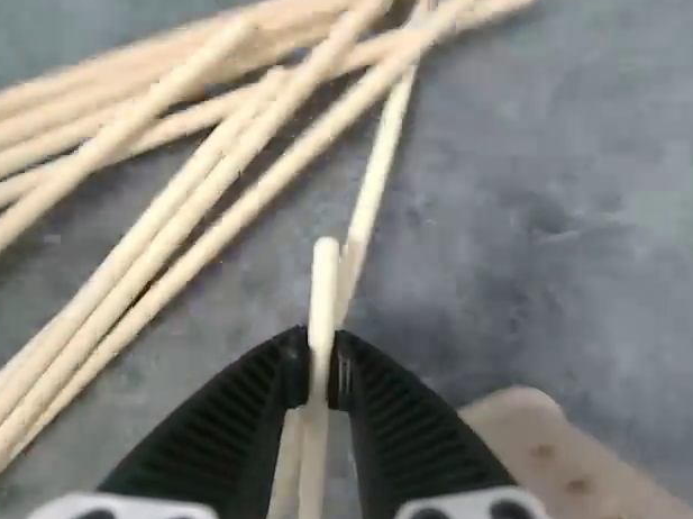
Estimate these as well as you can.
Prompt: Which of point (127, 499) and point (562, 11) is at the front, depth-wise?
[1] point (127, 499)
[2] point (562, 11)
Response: [1]

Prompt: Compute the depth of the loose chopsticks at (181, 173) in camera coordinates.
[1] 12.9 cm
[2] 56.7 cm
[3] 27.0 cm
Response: [1]

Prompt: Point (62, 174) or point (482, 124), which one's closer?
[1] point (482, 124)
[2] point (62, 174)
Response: [2]

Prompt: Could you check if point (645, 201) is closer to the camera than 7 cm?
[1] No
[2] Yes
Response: [1]

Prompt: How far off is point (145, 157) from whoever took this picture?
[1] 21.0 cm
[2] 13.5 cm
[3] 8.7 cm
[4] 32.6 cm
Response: [2]

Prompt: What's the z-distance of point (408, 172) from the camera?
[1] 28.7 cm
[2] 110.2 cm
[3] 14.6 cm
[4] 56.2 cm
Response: [3]

